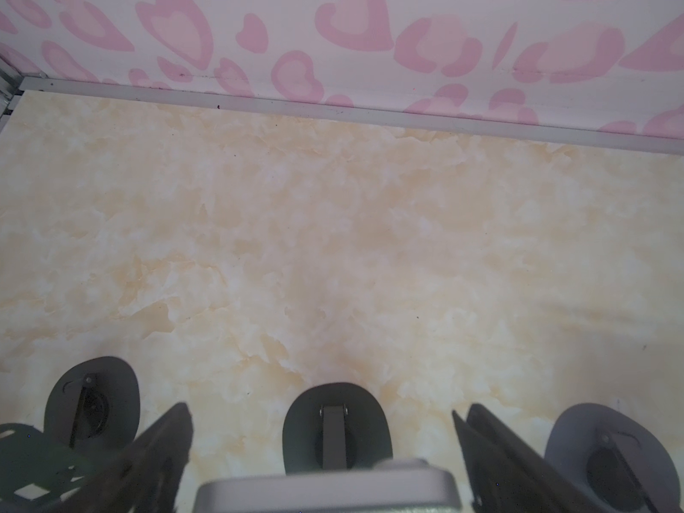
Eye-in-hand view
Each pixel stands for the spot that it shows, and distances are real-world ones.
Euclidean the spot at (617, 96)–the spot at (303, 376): 36.9 cm.
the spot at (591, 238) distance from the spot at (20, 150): 59.6 cm.
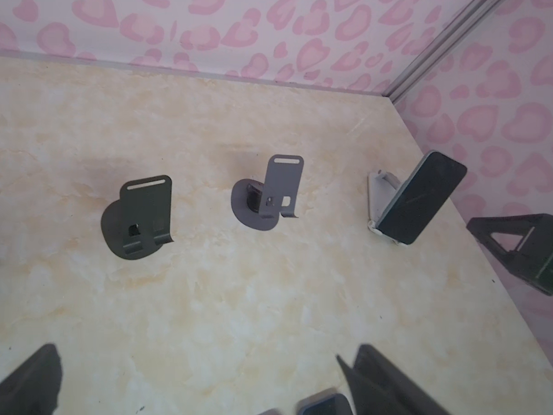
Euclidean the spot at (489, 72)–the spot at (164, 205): 73.3 cm.
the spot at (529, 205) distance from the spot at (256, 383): 62.8 cm.
